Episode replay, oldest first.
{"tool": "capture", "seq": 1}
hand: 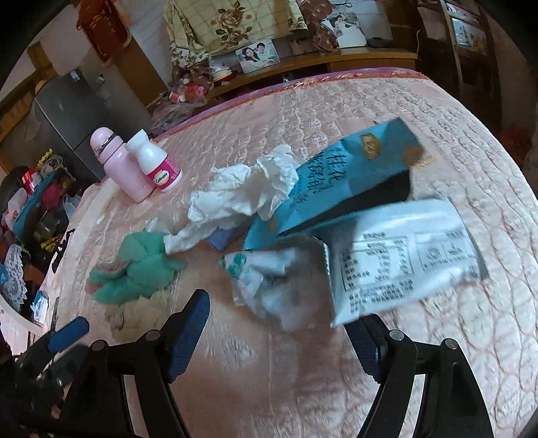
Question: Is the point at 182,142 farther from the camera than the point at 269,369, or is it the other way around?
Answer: The point at 182,142.

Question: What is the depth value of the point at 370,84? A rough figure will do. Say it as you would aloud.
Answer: Two hundred eighty-seven millimetres.

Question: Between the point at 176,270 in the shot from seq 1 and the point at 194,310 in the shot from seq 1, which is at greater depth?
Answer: The point at 176,270 in the shot from seq 1.

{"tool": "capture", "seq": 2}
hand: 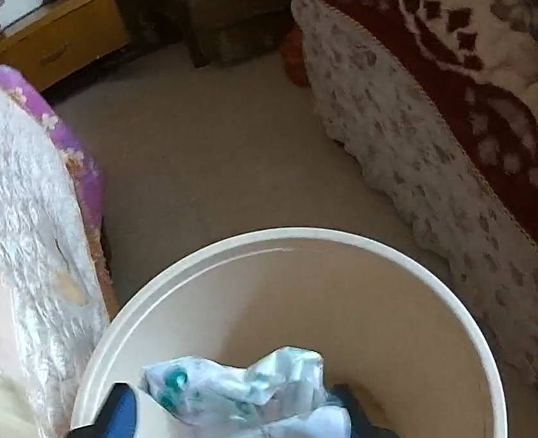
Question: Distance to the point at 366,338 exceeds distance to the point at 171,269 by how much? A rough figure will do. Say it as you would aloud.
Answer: Forty-six millimetres.

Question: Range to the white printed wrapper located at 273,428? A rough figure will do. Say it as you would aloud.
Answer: Eighty-nine millimetres.

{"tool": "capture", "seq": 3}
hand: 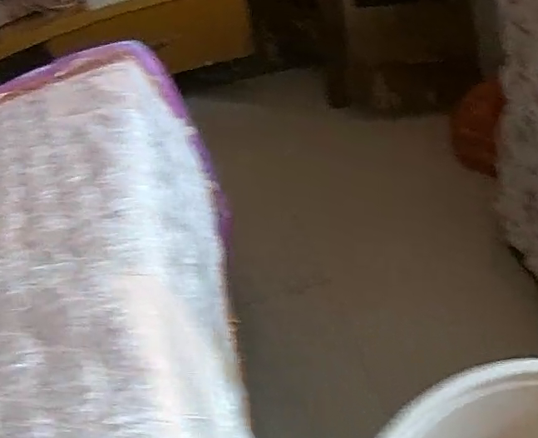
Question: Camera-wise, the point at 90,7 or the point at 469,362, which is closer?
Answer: The point at 469,362.

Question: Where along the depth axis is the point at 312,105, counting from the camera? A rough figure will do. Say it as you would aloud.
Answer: One thousand four hundred forty-three millimetres.

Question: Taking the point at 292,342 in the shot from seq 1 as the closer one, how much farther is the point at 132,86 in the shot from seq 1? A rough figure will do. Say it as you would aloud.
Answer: One thousand fifty-two millimetres.

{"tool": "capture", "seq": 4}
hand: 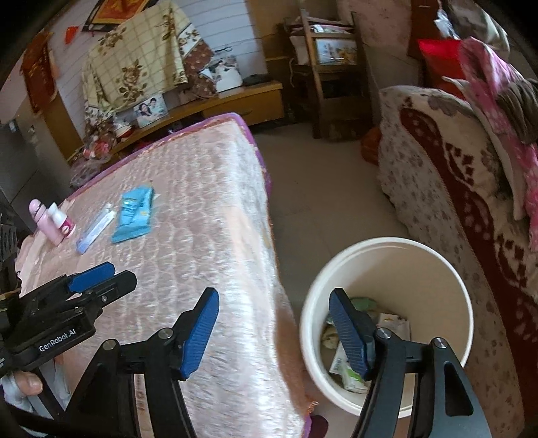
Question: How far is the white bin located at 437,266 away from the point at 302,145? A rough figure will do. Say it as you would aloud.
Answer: One thousand one hundred ninety-six millimetres.

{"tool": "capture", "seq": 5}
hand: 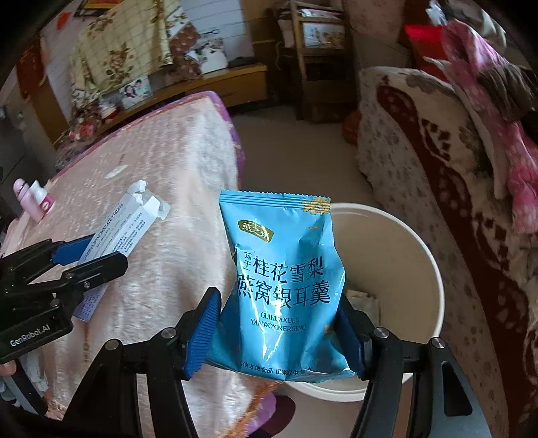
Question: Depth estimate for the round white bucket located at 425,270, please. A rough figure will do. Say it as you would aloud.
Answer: Two hundred thirty-one millimetres.

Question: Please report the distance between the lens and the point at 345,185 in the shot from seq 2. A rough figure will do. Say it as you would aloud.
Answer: Eight hundred seven millimetres.

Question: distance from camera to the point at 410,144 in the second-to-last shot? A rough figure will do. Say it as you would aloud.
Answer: Four hundred seventy-seven millimetres.

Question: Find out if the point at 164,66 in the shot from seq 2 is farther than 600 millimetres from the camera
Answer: Yes.

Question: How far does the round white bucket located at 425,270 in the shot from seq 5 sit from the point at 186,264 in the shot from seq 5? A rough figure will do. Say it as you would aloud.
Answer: Three hundred five millimetres.

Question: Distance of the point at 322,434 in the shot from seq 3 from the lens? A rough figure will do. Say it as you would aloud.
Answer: Six hundred fifty-one millimetres.

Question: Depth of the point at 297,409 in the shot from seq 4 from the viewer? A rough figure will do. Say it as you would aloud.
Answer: Two hundred fifteen millimetres.

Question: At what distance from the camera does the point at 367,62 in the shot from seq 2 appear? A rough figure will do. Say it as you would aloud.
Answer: Five hundred twenty-nine millimetres.

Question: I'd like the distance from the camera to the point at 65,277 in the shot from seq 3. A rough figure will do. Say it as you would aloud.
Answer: Two hundred seventy millimetres.

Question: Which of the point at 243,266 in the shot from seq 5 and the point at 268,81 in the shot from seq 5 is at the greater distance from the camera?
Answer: The point at 268,81 in the shot from seq 5.

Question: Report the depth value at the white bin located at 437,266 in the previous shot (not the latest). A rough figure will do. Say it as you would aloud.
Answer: Two hundred forty-nine millimetres.

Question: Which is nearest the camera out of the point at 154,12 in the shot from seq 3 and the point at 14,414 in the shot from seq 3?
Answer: The point at 14,414 in the shot from seq 3.

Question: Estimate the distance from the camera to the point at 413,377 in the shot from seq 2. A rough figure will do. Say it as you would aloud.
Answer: Two hundred eighty-eight millimetres.

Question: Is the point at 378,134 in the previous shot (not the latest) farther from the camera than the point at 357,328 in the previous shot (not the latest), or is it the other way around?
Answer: The point at 378,134 in the previous shot (not the latest).

